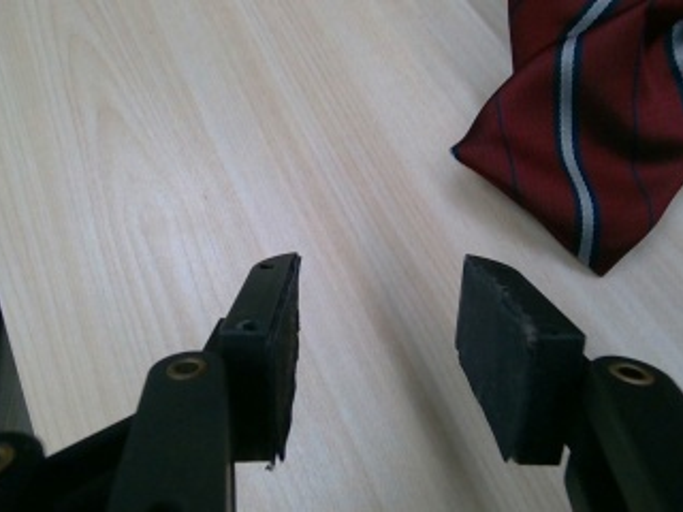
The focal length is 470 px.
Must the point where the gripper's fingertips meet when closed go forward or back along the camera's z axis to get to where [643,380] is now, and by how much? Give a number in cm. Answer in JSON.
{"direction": "back", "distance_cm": 4.6}

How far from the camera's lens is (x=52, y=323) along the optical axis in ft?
0.58

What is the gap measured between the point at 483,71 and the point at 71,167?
167 mm

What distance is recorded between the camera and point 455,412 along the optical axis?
5.70 inches

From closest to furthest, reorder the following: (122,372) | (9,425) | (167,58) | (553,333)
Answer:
(553,333)
(122,372)
(167,58)
(9,425)

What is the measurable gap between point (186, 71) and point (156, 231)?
68mm

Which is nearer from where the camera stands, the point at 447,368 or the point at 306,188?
the point at 447,368

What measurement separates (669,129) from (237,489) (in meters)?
0.17

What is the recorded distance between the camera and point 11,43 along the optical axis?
209mm

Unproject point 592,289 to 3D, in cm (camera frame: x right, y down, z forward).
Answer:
(7.8, 1.0, 14.5)

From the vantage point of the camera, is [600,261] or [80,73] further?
[80,73]

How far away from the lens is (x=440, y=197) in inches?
6.27

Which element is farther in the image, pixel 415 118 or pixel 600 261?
pixel 415 118

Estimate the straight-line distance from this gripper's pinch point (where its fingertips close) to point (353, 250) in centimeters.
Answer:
4.9

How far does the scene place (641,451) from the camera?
0.05 metres

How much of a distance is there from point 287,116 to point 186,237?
6.0cm

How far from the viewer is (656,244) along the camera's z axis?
0.473ft

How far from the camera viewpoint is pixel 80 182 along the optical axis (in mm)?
187

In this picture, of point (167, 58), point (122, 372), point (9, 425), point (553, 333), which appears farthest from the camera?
point (9, 425)

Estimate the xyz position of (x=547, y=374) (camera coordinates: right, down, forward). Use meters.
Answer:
(0.031, 0.018, 0.071)

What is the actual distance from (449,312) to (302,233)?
0.06 m

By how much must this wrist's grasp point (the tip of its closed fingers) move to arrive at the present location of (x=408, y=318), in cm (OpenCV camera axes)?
(1.5, 1.4, 4.1)

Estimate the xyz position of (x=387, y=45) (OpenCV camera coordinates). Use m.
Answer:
(0.017, -0.079, 0.175)

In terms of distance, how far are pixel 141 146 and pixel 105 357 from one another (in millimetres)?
83

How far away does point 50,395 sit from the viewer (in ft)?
0.56

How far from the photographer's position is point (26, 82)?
203mm

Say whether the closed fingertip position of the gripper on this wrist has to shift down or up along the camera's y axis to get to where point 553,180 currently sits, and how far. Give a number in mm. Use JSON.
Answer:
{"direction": "up", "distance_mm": 29}
